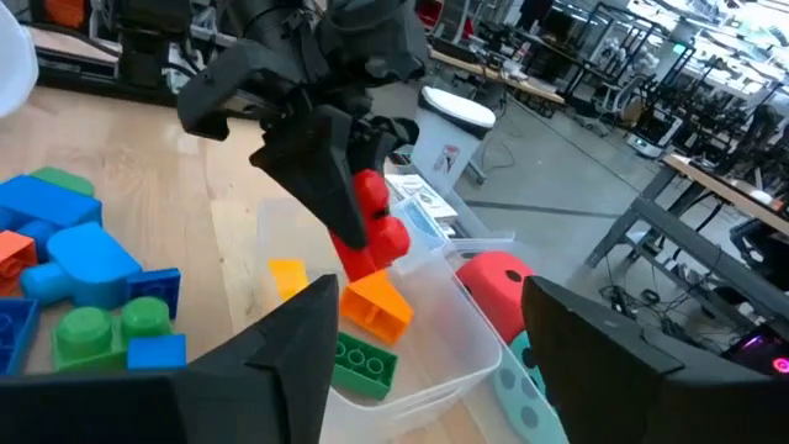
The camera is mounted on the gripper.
Input: Were the wrist camera rolled upside down about its lens axis, would the small green block at (91, 333) show up to the right or left of the red block at (494, 273)?
A. left
B. right
Output: B
Input: From the camera's view, if a tape measure were pulled out from the gripper to reach the red block at (494, 273), which way would it extend, left or right?
A. right
B. left
Output: A
Input: To set a sponge in the same half of the image as the small green block at (91, 333), should the robot put it in the left or right half?
A. left
B. right
Output: A
Input: In 'the red block at (494, 273) is ___ the camera than the small green block at (91, 333)', which phrase, closer to or farther from, would make the sentence right?
A. closer to
B. farther from
Output: B
Input: If the small green block at (91, 333) were perfectly sharp in this shot, would any blur on the orange block at (374, 306) come from it being in front of the focus or behind the focus?
A. in front of the focus
B. behind the focus
Output: B
